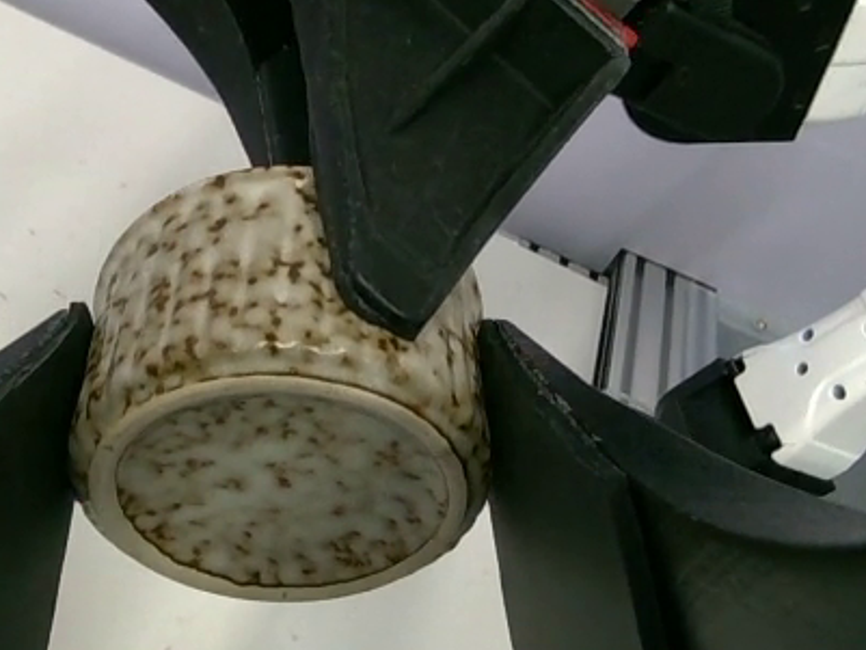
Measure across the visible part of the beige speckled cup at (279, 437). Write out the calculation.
Real span ≈ 7.2 cm
Edges: (279, 169), (279, 599)
Apparent span = 599 - 169 = 430 px
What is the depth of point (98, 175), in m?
0.660
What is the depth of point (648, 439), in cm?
9.2
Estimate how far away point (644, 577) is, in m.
0.070
